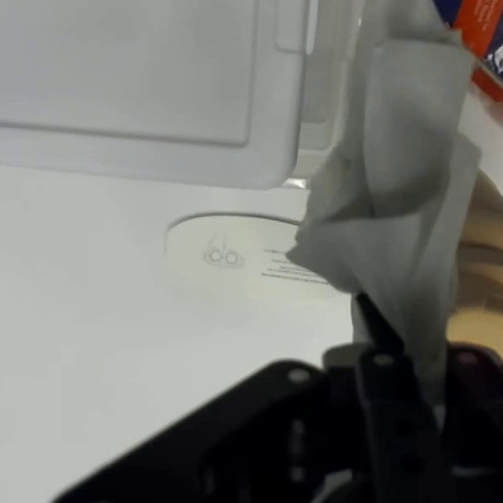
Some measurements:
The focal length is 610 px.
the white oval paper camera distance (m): 0.474
